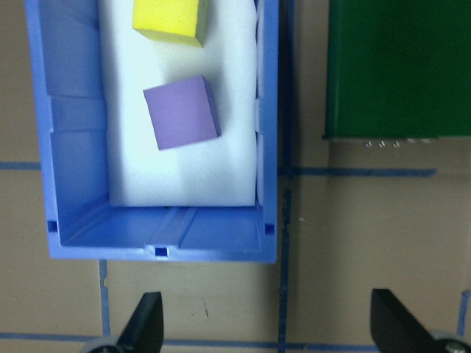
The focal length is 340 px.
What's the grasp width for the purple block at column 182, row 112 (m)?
The width across the purple block at column 182, row 112 works out to 0.060 meters.
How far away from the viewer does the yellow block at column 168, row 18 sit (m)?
Seen from the camera, the yellow block at column 168, row 18 lies at a depth of 0.312 meters.
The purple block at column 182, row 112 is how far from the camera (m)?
Seen from the camera, the purple block at column 182, row 112 lies at a depth of 0.326 meters.
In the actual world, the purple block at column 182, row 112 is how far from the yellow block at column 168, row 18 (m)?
Between the purple block at column 182, row 112 and the yellow block at column 168, row 18, the distance is 0.086 meters.
